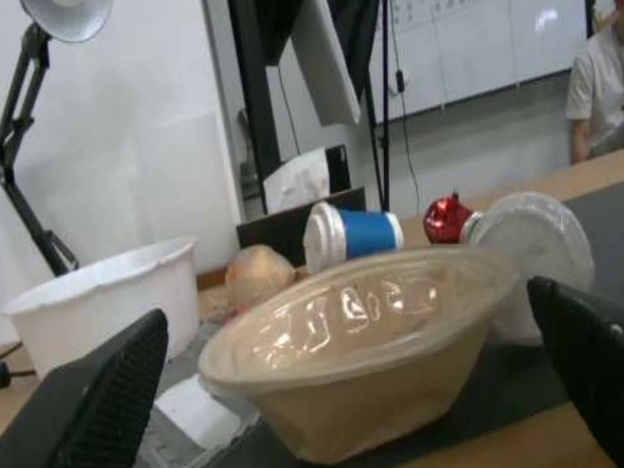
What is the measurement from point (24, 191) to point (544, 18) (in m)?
2.925

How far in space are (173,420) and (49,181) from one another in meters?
0.588

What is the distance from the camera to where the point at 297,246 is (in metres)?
0.740

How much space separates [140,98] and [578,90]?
1967mm

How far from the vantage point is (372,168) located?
2.961m

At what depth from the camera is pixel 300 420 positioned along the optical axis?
23.1 centimetres

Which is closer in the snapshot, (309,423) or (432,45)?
(309,423)

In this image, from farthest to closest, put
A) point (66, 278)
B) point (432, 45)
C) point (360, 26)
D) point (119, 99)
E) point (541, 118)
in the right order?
point (541, 118) > point (432, 45) > point (360, 26) > point (119, 99) > point (66, 278)

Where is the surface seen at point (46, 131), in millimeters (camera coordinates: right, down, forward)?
(-471, -136, 774)

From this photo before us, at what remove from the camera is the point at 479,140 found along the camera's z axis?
3.171 metres

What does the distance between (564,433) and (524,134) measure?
336.1 centimetres

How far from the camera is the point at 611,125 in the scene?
1910mm

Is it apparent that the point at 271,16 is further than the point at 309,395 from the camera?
Yes

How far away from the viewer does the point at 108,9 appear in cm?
55.6

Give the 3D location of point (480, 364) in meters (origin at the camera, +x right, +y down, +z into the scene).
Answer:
(0.124, 0.073, 0.317)

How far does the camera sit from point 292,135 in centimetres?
286.9

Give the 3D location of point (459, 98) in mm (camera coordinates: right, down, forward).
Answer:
(908, -619, 2728)

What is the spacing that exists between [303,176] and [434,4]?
220.2cm

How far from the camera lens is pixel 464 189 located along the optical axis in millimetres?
3153

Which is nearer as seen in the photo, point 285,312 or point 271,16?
point 285,312

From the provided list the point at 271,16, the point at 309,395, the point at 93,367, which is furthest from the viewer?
the point at 271,16

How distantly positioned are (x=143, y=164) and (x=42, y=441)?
75.1cm

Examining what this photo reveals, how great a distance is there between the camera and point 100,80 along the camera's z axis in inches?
30.76
